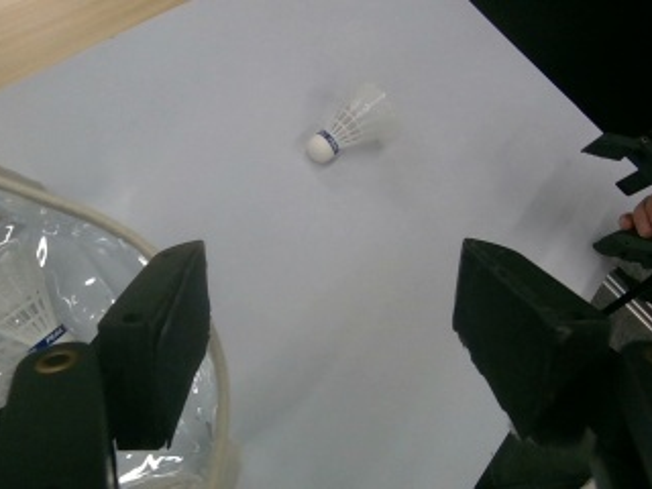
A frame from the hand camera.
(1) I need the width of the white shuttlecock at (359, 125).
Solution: 0.037 m.
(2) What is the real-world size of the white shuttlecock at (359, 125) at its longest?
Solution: 0.078 m.
